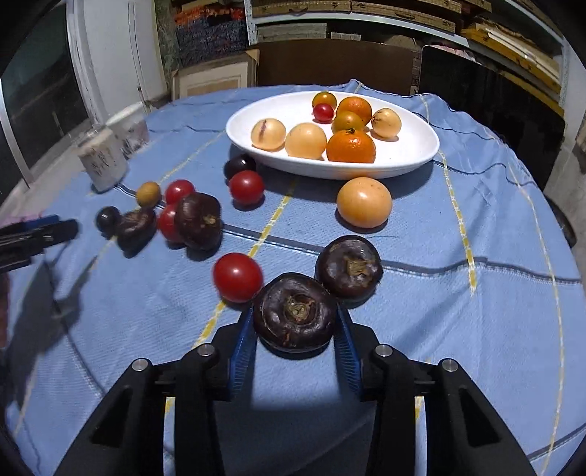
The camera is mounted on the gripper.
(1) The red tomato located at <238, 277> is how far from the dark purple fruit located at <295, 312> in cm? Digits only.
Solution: 3.7
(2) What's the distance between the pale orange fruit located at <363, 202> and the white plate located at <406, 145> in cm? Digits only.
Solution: 15.7
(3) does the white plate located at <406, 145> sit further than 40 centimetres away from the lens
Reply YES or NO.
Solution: NO
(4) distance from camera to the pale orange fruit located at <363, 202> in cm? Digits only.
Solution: 15.6
